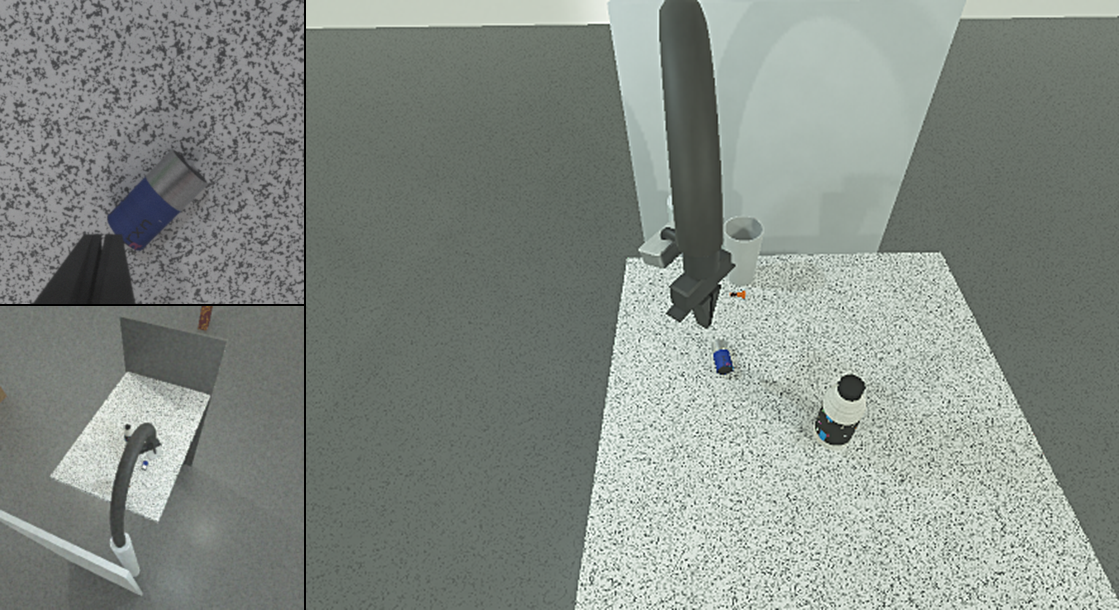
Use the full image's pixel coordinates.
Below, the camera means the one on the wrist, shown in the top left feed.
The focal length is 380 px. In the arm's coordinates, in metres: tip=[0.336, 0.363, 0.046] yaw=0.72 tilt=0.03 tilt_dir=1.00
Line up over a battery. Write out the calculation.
Battery: pixel (156, 200)
Spot straight below the gripper: (116, 163)
Error right in the image ≈ 0.020 m
Error up in the image ≈ -0.012 m
Image right, in the arm's axes = (cos(yaw), sin(yaw)) = (cos(0.72), sin(0.72)) = (0.752, 0.659)
Image up, in the arm's axes = (-sin(yaw), cos(yaw)) = (-0.659, 0.752)
Move = error right * image right + error up * image up = 0.020 * (0.752, 0.659) + (-0.012) * (-0.659, 0.752) = (0.023, 0.004) m
Goal = tip + move = (0.336, 0.363) + (0.023, 0.004) = (0.359, 0.367) m
Length of the move = sqrt(0.023^2 + 0.004^2) = 0.023 m
Lined up already (within 0.02 m)? 0.023 >= 0.02, so no
